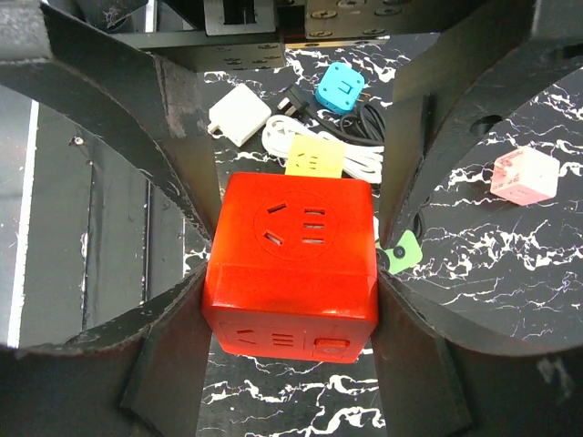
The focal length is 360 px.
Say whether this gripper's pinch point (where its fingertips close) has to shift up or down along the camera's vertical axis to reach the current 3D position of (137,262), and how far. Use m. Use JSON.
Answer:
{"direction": "down", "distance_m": 0.027}

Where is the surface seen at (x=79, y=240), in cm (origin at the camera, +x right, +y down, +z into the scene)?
(-23.9, 2.0, 39.3)

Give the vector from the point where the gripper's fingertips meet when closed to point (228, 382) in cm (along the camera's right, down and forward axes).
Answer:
(-7.5, 16.4, 25.5)

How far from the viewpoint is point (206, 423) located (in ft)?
1.28

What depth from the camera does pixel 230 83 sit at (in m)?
0.47

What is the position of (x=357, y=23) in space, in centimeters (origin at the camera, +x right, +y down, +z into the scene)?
(1.6, -5.2, 9.3)

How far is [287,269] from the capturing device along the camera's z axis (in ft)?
0.40

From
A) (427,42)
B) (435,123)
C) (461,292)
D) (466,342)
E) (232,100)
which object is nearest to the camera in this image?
(466,342)

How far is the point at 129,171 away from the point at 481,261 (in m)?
0.49

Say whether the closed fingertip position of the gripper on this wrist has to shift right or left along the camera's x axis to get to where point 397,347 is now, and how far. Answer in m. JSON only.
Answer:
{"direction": "right", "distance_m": 0.030}

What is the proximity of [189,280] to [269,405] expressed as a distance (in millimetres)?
350

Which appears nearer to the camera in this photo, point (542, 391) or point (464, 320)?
point (542, 391)

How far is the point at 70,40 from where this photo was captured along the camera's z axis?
0.07m

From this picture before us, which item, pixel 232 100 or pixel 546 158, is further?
pixel 546 158

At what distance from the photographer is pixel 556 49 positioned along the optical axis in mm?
66

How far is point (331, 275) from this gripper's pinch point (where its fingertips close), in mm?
33

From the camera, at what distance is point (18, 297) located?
370mm

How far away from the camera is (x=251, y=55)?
12.3cm

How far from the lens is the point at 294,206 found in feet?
0.45

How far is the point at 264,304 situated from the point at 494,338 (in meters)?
0.07

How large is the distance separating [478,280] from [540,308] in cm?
11.1

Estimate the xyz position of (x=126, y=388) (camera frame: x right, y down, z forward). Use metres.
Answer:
(-0.032, 0.031, 0.066)

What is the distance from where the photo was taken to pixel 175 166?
0.12 meters

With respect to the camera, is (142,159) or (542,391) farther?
(142,159)

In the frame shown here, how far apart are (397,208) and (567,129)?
64.8 cm

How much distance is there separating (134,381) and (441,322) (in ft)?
0.22

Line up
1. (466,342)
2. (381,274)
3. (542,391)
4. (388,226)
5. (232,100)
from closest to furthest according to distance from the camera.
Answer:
(542,391) < (466,342) < (381,274) < (388,226) < (232,100)
